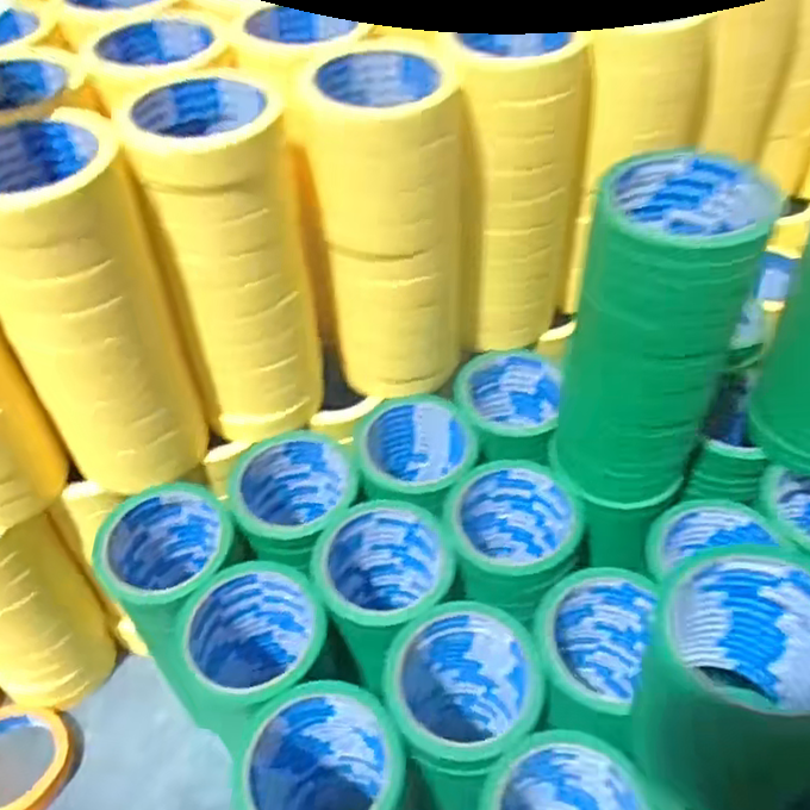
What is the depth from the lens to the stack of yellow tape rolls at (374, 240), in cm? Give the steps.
Edges: (374, 41), (413, 395)
True span across the line of sight ≈ 25.7 cm
Span in the image = √((413 - 374)² + (395 - 41)²) = 356 px
Focal length ≈ 780 px
Depth = focal length × true span / span in the image = 780 × 25.7 / 356 = 56.3 cm
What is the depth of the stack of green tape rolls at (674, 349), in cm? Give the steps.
Edges: (704, 151), (589, 495)
True span across the line of sight ≈ 22.7 cm
Span in the image = √((704 - 589)² + (495 - 151)²) = 363 px
Depth = focal length × true span / span in the image = 780 × 22.7 / 363 = 48.8 cm
